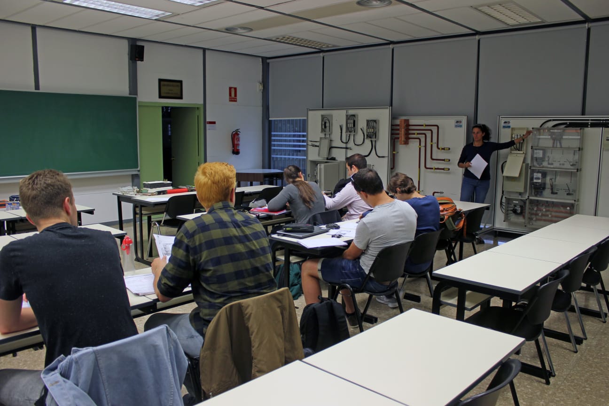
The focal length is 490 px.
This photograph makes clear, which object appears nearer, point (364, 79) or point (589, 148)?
point (589, 148)

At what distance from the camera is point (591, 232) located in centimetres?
408

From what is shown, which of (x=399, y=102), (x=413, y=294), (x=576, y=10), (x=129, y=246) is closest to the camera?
(x=129, y=246)

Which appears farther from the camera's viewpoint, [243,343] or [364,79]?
[364,79]

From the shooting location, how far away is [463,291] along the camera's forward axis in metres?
2.76

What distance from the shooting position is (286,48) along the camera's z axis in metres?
8.43

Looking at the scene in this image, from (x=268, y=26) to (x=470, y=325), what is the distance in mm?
5508

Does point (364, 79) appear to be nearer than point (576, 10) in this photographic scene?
No

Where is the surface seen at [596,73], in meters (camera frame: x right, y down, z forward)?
(3.61, -1.60, 6.02)

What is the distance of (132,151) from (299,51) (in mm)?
3406

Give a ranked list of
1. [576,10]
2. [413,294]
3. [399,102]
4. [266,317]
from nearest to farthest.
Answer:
1. [266,317]
2. [413,294]
3. [576,10]
4. [399,102]

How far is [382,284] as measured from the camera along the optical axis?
341cm

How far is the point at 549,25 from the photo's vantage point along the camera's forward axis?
20.5 ft

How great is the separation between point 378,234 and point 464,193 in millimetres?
3972

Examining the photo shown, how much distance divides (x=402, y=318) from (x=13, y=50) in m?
6.50

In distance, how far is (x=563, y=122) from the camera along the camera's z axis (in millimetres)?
6117

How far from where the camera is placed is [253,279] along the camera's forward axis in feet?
6.87

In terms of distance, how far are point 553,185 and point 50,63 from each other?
6.92 m

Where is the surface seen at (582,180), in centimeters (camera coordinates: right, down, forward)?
(345, -28, 605)

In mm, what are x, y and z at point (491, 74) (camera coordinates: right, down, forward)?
(2614, -1792, 6828)

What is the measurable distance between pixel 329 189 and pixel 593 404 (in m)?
5.56

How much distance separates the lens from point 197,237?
202cm

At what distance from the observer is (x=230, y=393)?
4.76 feet
